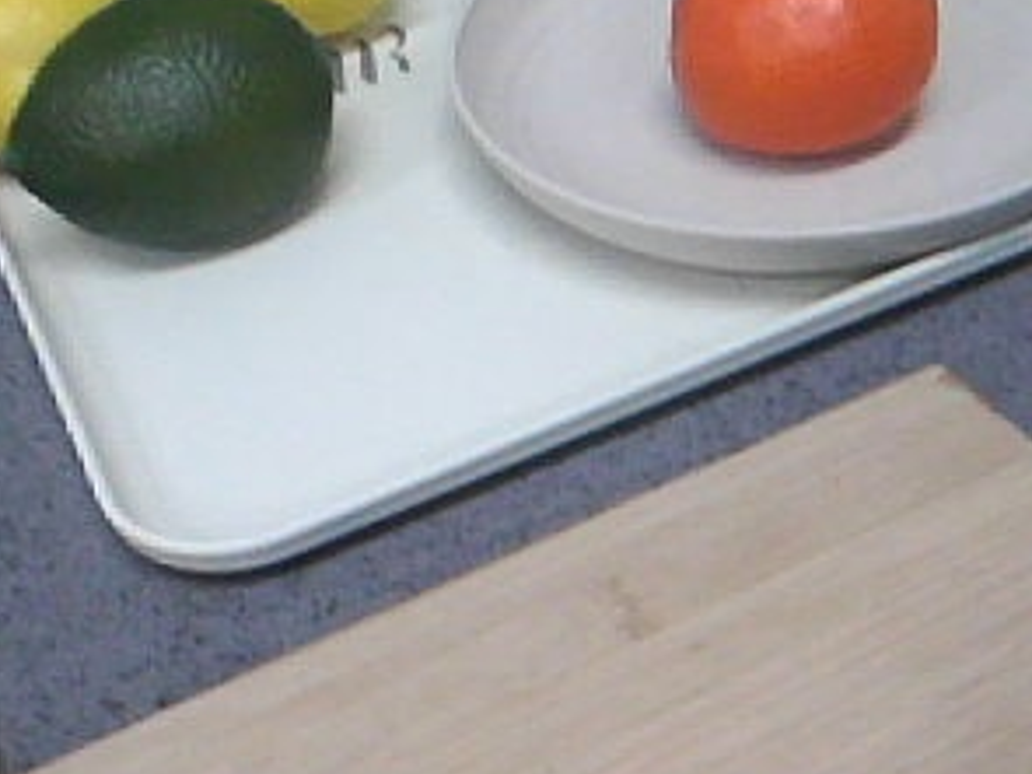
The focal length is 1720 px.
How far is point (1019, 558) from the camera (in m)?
0.346
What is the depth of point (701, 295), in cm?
43.4
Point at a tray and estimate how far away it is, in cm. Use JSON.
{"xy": [295, 390], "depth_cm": 42.4}
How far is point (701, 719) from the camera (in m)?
0.325
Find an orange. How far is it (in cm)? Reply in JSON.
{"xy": [806, 5], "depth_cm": 43.3}
